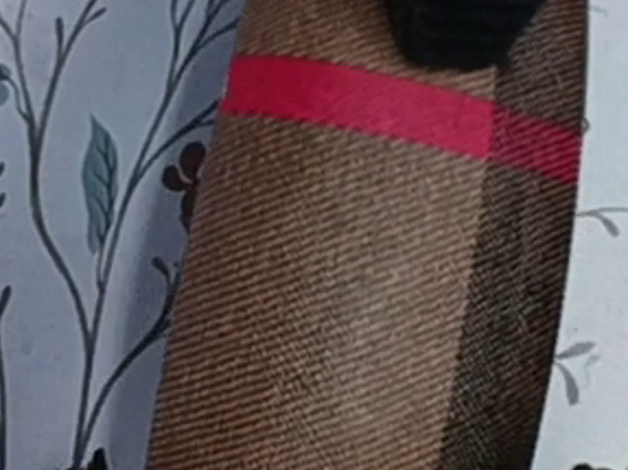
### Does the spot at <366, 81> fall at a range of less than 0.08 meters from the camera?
nope

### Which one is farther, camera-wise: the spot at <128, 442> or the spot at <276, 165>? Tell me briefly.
The spot at <128, 442>, by depth.

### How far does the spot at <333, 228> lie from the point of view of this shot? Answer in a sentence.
The depth is 0.103 meters.

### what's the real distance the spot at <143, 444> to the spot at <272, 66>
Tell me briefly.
Just about 0.079 meters.

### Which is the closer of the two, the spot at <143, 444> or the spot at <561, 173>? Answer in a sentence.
The spot at <561, 173> is closest.

